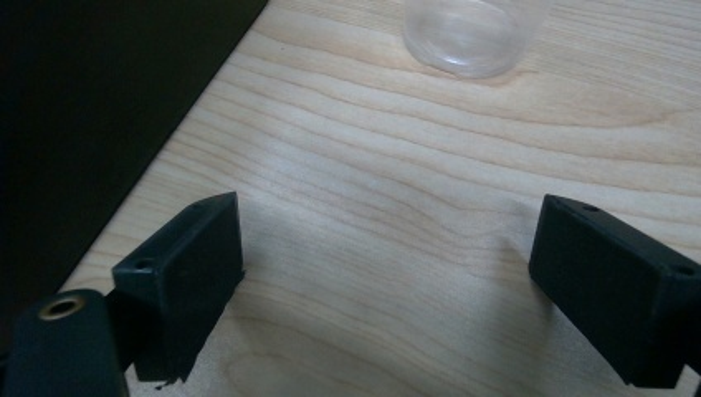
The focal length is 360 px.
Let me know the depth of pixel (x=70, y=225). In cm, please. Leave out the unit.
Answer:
9.4
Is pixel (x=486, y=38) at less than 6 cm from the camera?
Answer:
nope
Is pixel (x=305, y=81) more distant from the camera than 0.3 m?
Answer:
nope
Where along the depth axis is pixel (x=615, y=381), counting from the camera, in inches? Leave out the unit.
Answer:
3.4
